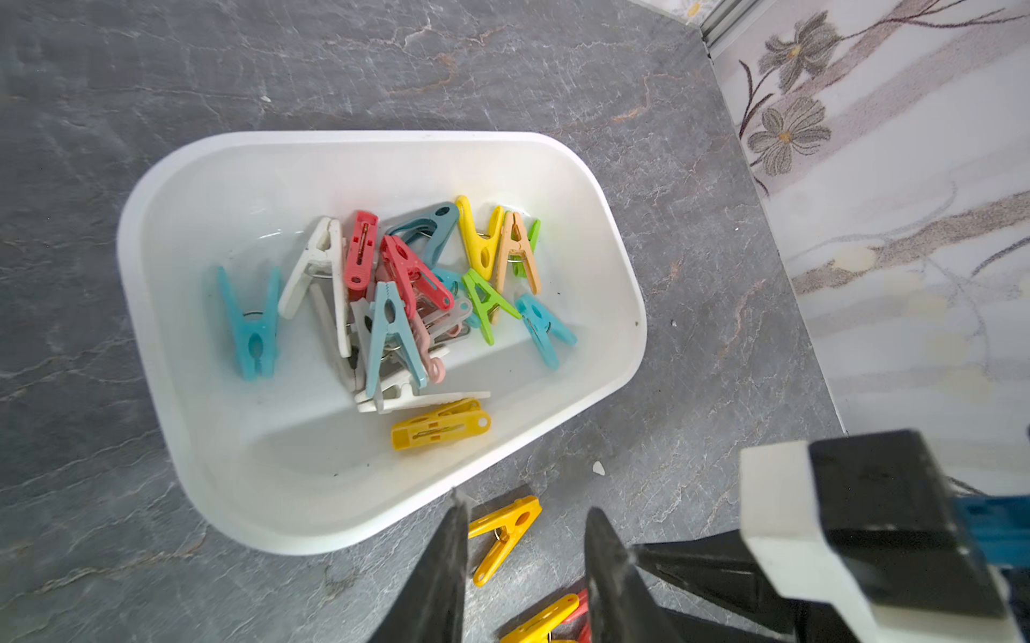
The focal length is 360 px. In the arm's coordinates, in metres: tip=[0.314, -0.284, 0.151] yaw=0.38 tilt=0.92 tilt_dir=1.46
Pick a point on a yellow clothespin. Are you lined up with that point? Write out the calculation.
Yellow clothespin: pixel (516, 516)
Where the gripper would land if lowered straight down: (435, 490)
Gap right in the image ≈ 0.071 m
Gap up in the image ≈ -0.023 m
Image right, in the arm's axes = (cos(yaw), sin(yaw)) = (cos(0.38), sin(0.38)) = (0.929, 0.371)
Image up, in the arm's axes = (-sin(yaw), cos(yaw)) = (-0.371, 0.929)
Move = gap right · image right + gap up · image up = 0.071 · (0.929, 0.371) + (-0.023) · (-0.371, 0.929) = (0.074, 0.005) m
Goal = tip + move = (0.314, -0.284) + (0.074, 0.005) = (0.388, -0.279) m
Distance to move = √(0.074² + 0.005²) = 0.074 m
Lined up (within 0.02 m)? 0.074 ≥ 0.02, so no
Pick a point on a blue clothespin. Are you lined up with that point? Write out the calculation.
Blue clothespin: pixel (252, 331)
Where the gripper would land if lowered straight down: (435, 490)
Gap right in the image ≈ -0.081 m
Gap up in the image ≈ 0.068 m
Image right, in the arm's axes = (cos(yaw), sin(yaw)) = (cos(0.38), sin(0.38)) = (0.929, 0.371)
Image up, in the arm's axes = (-sin(yaw), cos(yaw)) = (-0.371, 0.929)
Move = gap right · image right + gap up · image up = -0.081 · (0.929, 0.371) + 0.068 · (-0.371, 0.929) = (-0.100, 0.033) m
Goal = tip + move = (0.314, -0.284) + (-0.100, 0.033) = (0.214, -0.251) m
Distance to move = √((-0.100)² + 0.033²) = 0.105 m
Lined up (within 0.02 m)? 0.105 ≥ 0.02, so no
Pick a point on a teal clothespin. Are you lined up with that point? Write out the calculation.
Teal clothespin: pixel (545, 324)
Where the gripper would land if lowered straight down: (435, 490)
Gap right in the image ≈ 0.092 m
Gap up in the image ≈ 0.096 m
Image right, in the arm's axes = (cos(yaw), sin(yaw)) = (cos(0.38), sin(0.38)) = (0.929, 0.371)
Image up, in the arm's axes = (-sin(yaw), cos(yaw)) = (-0.371, 0.929)
Move = gap right · image right + gap up · image up = 0.092 · (0.929, 0.371) + 0.096 · (-0.371, 0.929) = (0.050, 0.123) m
Goal = tip + move = (0.314, -0.284) + (0.050, 0.123) = (0.364, -0.161) m
Distance to move = √(0.050² + 0.123²) = 0.133 m
Lined up (within 0.02 m)? 0.133 ≥ 0.02, so no
